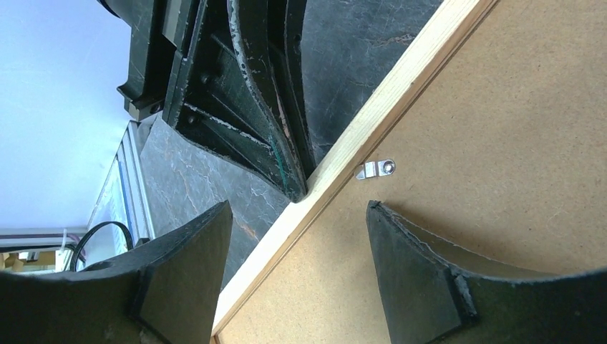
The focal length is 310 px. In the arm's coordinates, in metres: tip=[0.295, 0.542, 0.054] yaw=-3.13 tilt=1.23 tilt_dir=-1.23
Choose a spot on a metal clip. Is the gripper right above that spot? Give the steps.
Metal clip: at (374, 168)
Where the gripper would land: (333, 211)
Gap right in the image ≈ 0.027 m
Gap up in the image ≈ 0.020 m
Image right, in the arm's axes = (cos(yaw), sin(yaw)) = (cos(-3.13), sin(-3.13)) = (-1.000, -0.012)
Image up, in the arm's axes = (-sin(yaw), cos(yaw)) = (0.012, -1.000)
Move = gap right * image right + gap up * image up = 0.027 * (-1.000, -0.012) + 0.020 * (0.012, -1.000) = (-0.027, -0.020) m
New position = tip + move = (0.295, 0.542) + (-0.027, -0.020) = (0.268, 0.522) m
Length of the move = sqrt((-0.027)^2 + (-0.020)^2) = 0.034 m
Lined up (within 0.02 m)? 0.034 >= 0.02, so no
